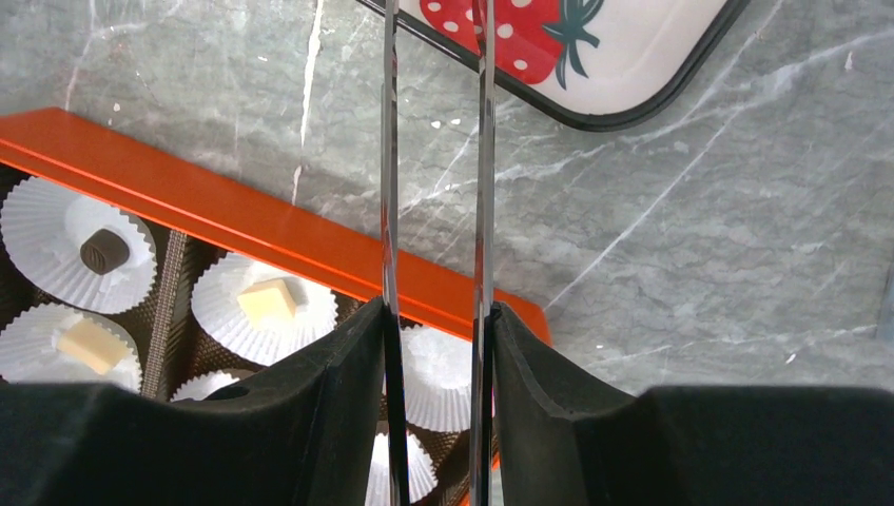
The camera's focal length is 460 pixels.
To make the centring error on the chocolate near [103, 248] worse, should the camera be rotated left or right?
Answer:
right
If the wrist turned the camera away from the chocolate near [103, 248], would it be turning left or right?
Answer:
right
